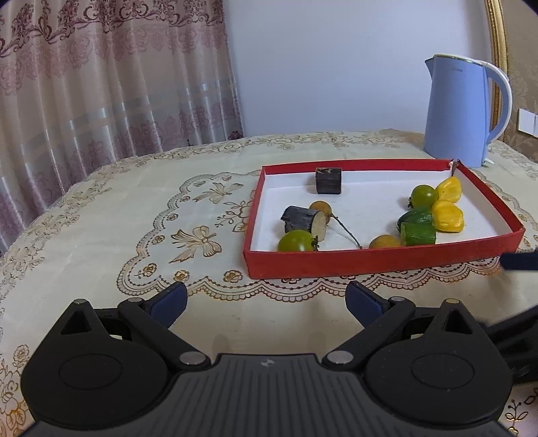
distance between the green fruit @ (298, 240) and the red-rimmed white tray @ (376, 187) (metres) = 0.19
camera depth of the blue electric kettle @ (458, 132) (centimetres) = 37
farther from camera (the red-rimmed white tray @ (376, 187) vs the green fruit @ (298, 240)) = red-rimmed white tray
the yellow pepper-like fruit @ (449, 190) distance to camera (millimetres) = 265
